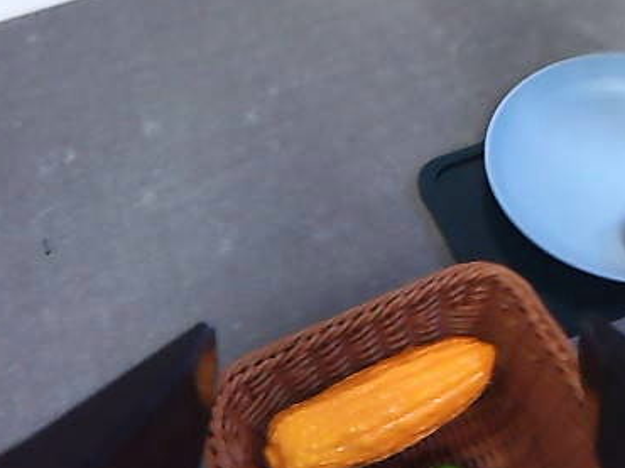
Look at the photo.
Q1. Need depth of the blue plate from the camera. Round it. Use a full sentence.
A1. The distance from the camera to the blue plate is 23 inches.

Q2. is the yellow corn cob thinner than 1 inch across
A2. nope

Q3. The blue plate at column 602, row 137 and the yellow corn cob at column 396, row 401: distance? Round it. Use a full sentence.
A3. The segment joining the blue plate at column 602, row 137 and the yellow corn cob at column 396, row 401 has a length of 11 inches.

